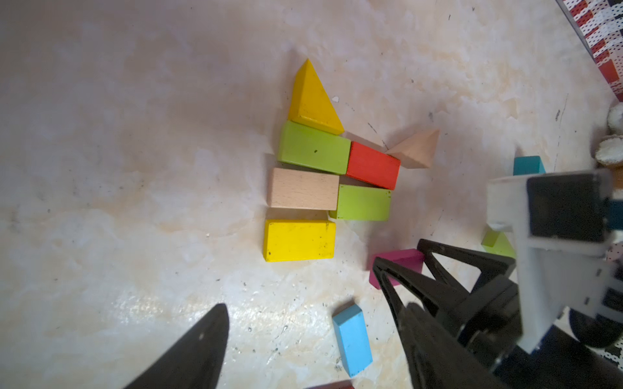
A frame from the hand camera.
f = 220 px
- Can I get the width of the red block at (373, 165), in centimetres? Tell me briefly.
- The red block at (373, 165) is approximately 3.0 centimetres in width.
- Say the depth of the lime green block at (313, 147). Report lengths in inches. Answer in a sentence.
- Seen from the camera, the lime green block at (313, 147) lies at a depth of 7.1 inches.
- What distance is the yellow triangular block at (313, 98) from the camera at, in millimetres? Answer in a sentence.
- The range from the camera to the yellow triangular block at (313, 98) is 163 millimetres.
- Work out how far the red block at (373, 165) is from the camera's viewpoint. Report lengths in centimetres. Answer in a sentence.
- The red block at (373, 165) is at a depth of 20.7 centimetres.
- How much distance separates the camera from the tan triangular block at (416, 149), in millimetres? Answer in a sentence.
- Relative to the camera, the tan triangular block at (416, 149) sits at a depth of 208 millimetres.
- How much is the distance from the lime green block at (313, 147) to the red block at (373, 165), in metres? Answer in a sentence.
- The distance from the lime green block at (313, 147) to the red block at (373, 165) is 0.063 metres.
